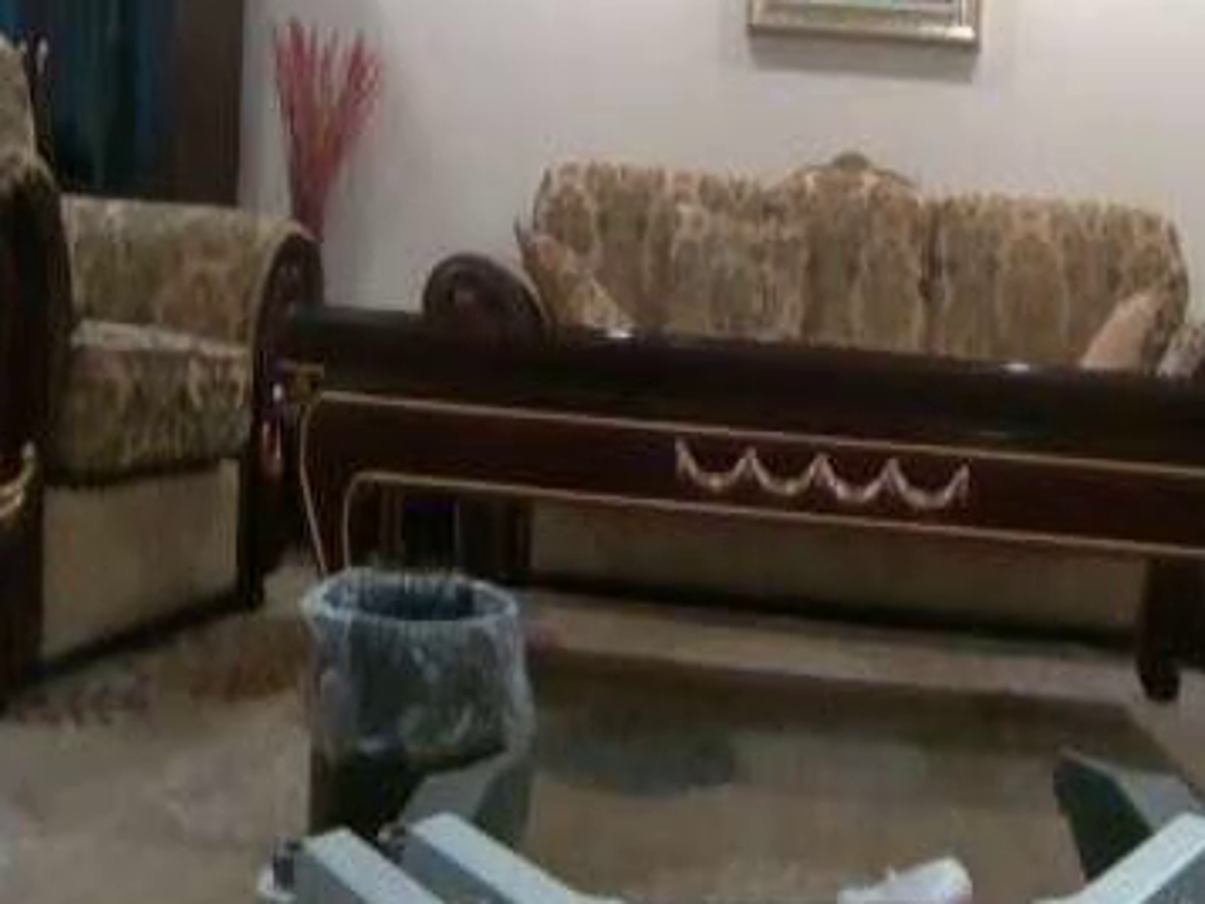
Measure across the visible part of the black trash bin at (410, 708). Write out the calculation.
Physical size: about 22.0 cm
Edges: (312, 708), (531, 708)
Size in pixels = 531 - 312 = 219 px
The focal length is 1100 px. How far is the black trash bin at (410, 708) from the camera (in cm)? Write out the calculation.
Depth = focal length * physical size / size in pixels = 1100 * 22.0 / 219 = 110.5 cm
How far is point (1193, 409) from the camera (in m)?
1.618
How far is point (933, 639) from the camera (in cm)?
273.6
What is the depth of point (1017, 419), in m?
1.650
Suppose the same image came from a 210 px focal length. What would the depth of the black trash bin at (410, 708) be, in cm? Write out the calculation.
Depth = focal length * physical size / size in pixels = 210 * 22.0 / 219 = 21.1 cm
